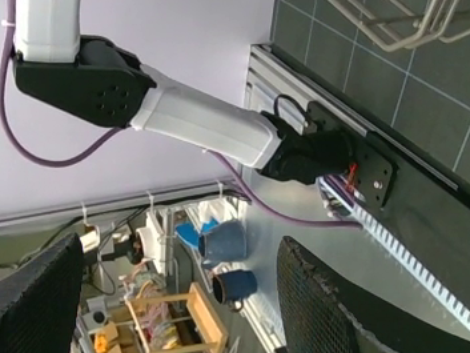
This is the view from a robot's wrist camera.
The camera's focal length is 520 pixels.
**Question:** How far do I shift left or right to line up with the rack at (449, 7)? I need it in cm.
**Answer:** About 18.7 centimeters right.

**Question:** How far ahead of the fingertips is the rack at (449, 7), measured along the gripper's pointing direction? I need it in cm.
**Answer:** About 24.7 centimeters, forward only.

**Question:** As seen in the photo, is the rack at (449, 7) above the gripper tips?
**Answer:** Yes.

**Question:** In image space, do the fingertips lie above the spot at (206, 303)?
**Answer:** Yes.

